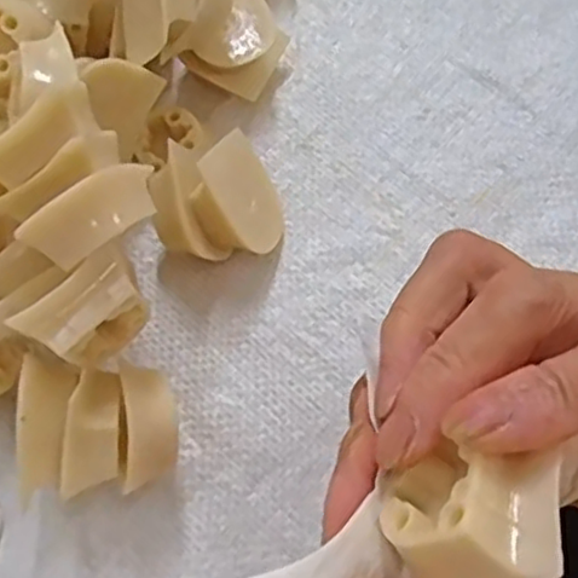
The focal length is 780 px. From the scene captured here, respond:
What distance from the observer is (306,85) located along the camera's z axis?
0.357 meters

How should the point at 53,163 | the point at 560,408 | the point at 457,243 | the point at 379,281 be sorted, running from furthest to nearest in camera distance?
1. the point at 379,281
2. the point at 53,163
3. the point at 457,243
4. the point at 560,408

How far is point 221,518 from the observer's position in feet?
0.957

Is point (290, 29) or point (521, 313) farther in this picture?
point (290, 29)

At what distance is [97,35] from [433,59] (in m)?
0.152

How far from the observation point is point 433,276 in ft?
0.646

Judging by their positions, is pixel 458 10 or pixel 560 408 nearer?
pixel 560 408

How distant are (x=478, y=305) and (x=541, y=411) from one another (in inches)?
1.12

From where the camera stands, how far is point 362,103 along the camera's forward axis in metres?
0.353

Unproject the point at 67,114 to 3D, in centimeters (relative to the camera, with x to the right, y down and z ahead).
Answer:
(-6.7, -5.3, 23.7)

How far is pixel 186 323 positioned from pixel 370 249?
0.267 ft

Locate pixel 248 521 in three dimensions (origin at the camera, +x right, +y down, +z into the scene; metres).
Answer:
(-0.014, 0.083, 0.291)

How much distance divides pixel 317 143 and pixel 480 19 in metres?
0.104

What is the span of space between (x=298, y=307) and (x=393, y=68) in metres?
0.125

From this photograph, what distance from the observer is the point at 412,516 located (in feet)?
0.567

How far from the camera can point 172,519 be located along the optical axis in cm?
29.3

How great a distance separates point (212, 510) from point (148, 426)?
4.8cm

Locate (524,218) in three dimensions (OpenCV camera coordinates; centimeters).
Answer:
(10.1, -3.0, 33.0)

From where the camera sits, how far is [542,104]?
1.141ft

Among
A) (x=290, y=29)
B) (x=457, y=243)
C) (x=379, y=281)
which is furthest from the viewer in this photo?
(x=290, y=29)

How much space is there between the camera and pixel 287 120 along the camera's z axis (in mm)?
351

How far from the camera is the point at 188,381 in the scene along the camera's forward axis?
31.1cm

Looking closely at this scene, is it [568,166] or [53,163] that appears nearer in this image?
[53,163]
